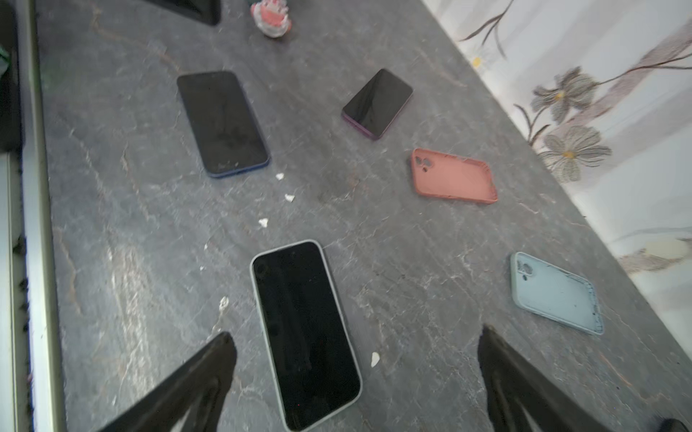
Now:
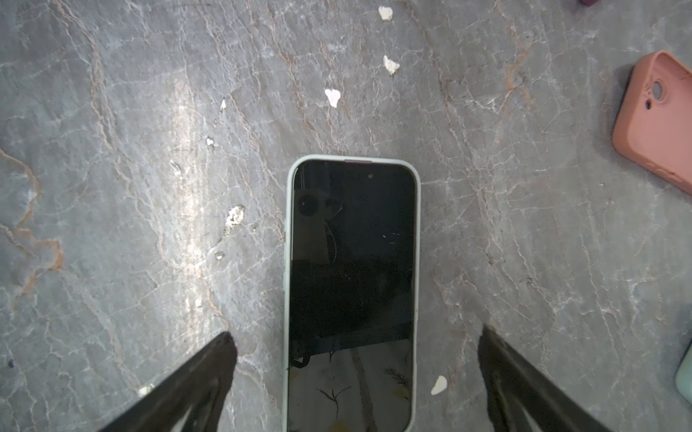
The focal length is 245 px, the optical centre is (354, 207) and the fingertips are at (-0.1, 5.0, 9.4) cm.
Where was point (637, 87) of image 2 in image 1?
[413, 165]
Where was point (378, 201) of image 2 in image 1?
[302, 264]
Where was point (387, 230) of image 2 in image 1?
[311, 277]
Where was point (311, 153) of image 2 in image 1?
[259, 253]
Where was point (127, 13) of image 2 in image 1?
[147, 221]
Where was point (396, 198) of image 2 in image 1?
[311, 259]
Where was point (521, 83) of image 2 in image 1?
[358, 182]
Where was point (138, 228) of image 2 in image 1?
[167, 330]
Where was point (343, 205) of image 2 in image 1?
[284, 272]
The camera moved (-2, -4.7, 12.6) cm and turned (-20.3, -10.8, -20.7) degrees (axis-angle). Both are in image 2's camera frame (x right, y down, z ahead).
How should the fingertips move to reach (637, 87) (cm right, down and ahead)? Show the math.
Match in image 1: (413, 165)
Lens distortion: small
Corrected for the turn = (413, 165) rotated by (20.3, 10.8, 20.7) degrees = (507, 100)
Shift in x = 507 - 637 = -130 px
Pixels from centre = 507 - 354 = 153 px
Depth = (focal length * move right - pixels from centre * move ahead) / shift = (245 * (-2) - 153 * 12.6) / (-130) = (-490 - 1927.8) / (-130) = -2417.8 / (-130) = 18.6 cm
Right of the camera ~ 21.6 cm
Down from the camera ~ -8.6 cm
Offset = (right, down, depth) - fingertips = (21.6, -8.6, 18.6) - (-0.1, 5.0, 9.4) = (21.7, -13.6, 9.2) cm
If I closed now, would that point be between the fingertips? no
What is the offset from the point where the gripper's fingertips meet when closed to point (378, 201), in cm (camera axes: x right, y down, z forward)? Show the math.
Match in image 1: (302, 264)
Lens distortion: small, but non-square pixels can throw off triangulation
Estimated depth ~ 14.0 cm
Right of the camera = (x - centre x) * depth / focal length = (378 - 354) * 14.0 / 245 = 1.4 cm
Down from the camera = (y - centre y) * depth / focal length = (201 - 207) * 14.0 / 245 = -0.3 cm
Offset = (right, down, depth) - fingertips = (1.4, -0.3, 14.0) - (-0.1, 5.0, 9.4) = (1.5, -5.3, 4.6) cm
If I closed now, would that point be between the fingertips? no
